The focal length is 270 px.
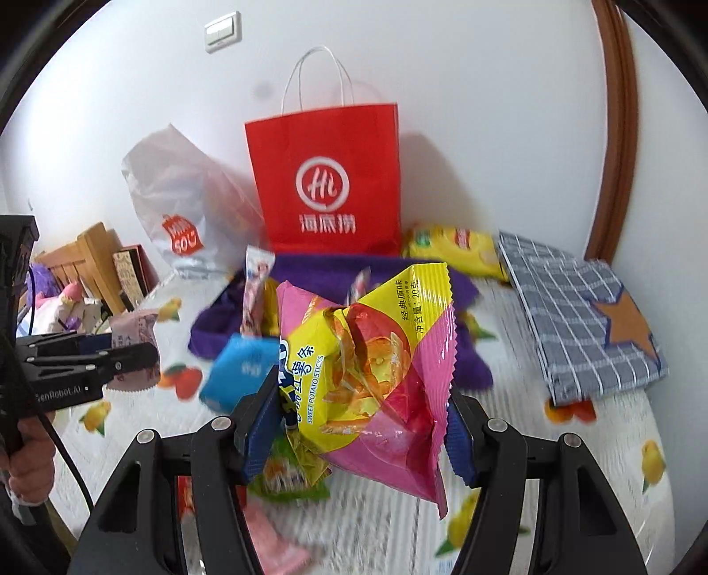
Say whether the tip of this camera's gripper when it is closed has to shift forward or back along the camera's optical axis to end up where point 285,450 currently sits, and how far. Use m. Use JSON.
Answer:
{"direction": "forward", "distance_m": 0.061}

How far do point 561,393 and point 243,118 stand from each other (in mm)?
682

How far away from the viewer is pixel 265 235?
1.619ft

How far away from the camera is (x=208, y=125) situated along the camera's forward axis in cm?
43.2

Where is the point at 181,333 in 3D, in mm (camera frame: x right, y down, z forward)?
(-284, 51, 366)

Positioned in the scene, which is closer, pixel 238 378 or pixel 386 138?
pixel 238 378

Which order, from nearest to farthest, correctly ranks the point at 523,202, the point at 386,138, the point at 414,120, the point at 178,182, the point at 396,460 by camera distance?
the point at 396,460
the point at 386,138
the point at 178,182
the point at 414,120
the point at 523,202

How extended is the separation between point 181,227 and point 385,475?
513 millimetres

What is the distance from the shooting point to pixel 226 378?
23.1 centimetres

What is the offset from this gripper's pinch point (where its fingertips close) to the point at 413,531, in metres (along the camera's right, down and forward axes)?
(0.043, 0.154, 0.033)

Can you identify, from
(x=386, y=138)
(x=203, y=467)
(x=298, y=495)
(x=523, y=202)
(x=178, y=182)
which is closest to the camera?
(x=203, y=467)

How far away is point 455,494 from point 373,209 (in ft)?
1.22

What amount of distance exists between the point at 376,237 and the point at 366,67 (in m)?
0.32

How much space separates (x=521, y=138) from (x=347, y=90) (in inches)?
12.99

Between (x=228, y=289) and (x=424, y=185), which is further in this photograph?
(x=424, y=185)

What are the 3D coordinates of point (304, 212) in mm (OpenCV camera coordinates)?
(-88, -142, 413)

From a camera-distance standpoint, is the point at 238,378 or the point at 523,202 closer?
the point at 238,378

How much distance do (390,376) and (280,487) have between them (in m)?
0.17

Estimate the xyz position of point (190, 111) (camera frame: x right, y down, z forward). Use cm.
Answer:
(-37.9, -42.4, 40.9)

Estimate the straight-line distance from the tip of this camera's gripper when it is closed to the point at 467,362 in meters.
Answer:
0.18

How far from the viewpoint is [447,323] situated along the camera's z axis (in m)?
0.10

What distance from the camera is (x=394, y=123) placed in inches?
11.74

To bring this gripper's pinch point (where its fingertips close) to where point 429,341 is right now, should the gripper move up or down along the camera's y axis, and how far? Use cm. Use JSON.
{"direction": "up", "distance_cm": 2.1}

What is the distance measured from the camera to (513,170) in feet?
1.36

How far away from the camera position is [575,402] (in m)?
0.23

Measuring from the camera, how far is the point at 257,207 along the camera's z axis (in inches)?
19.73

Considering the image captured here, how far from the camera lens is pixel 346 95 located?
384 millimetres
